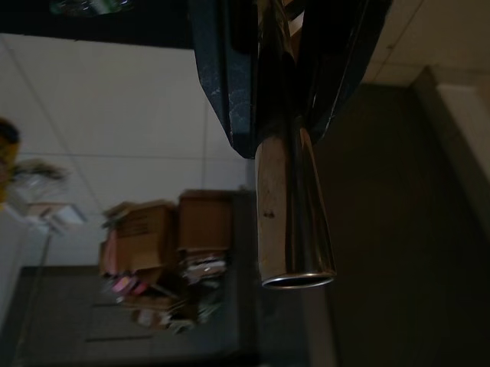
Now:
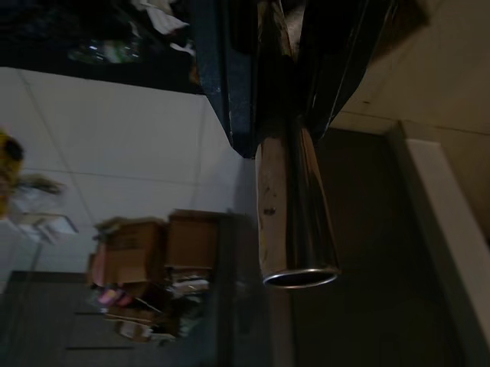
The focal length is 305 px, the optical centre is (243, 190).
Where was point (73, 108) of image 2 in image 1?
[65, 77]
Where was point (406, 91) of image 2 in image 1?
[436, 28]
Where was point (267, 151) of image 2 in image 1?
on the gripper
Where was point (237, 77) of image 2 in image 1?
on the gripper
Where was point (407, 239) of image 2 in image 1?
[447, 196]
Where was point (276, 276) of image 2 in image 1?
on the gripper
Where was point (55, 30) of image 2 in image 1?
out of view
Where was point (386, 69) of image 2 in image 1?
[414, 1]
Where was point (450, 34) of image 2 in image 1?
out of view
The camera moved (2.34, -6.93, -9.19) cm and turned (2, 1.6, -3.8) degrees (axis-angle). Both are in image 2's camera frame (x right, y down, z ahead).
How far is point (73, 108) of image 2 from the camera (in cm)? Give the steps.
In image 1: (65, 77)
Lens distortion: small
Corrected for the turn = (65, 77) rotated by (-2, -1.6, 3.8) degrees = (63, 75)
Disparity in y = 75 - 108 = -33 px
Pixels from centre = 75 - 190 = -115 px
Depth = (focal length · move down - pixels from centre · move ahead) / disparity = (305 · (-6.93) - (-115) · (-9.19)) / (-33) = (-2113.65 - 1056.85) / (-33) = -3170.5 / (-33) = 96.1 cm
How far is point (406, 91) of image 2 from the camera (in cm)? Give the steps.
In image 1: (436, 28)
Lens distortion: small
Corrected for the turn = (436, 28) rotated by (-2, -1.6, 3.8) degrees = (431, 56)
Disparity in y = 56 - 91 = -35 px
Pixels from centre = 56 - 190 = -134 px
Depth = (focal length · move down - pixels from centre · move ahead) / disparity = (305 · (-6.93) - (-134) · (-9.19)) / (-35) = (-2113.65 - 1231.46) / (-35) = -3345.11 / (-35) = 95.6 cm
